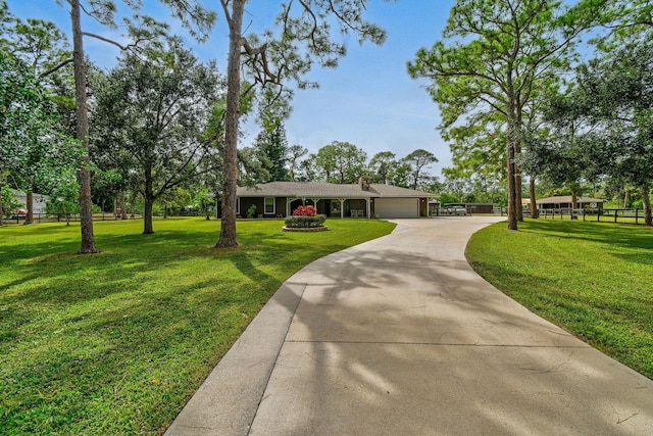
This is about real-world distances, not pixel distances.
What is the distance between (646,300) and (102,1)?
14748 millimetres

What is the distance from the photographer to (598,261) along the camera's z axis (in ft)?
20.6

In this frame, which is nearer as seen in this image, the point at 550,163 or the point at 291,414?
the point at 291,414

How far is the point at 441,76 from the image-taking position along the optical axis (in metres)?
14.4

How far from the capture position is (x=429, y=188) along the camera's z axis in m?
48.9

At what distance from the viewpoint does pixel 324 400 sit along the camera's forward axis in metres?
1.85

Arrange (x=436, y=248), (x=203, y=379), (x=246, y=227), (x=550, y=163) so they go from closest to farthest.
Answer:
(x=203, y=379) → (x=436, y=248) → (x=550, y=163) → (x=246, y=227)

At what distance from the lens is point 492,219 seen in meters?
25.4

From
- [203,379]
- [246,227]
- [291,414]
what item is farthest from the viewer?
[246,227]

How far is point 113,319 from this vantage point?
331cm

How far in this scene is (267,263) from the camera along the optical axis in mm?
6410

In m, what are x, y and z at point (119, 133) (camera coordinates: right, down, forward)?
(-8.72, -3.57, 11.62)

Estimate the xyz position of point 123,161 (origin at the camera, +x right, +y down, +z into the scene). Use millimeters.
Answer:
(-8872, -2458, 12070)

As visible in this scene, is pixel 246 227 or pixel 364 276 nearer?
pixel 364 276

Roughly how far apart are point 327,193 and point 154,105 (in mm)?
15412

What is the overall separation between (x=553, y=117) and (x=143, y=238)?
16.8 metres

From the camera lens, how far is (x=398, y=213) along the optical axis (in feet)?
90.4

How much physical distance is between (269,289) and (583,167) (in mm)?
11221

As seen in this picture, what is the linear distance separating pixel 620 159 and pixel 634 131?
2.66ft

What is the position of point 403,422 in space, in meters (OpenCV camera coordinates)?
(0.46, 1.22, 1.64)

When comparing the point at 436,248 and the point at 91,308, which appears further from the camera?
the point at 436,248

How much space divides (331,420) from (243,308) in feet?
7.36

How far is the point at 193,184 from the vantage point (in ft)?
47.3
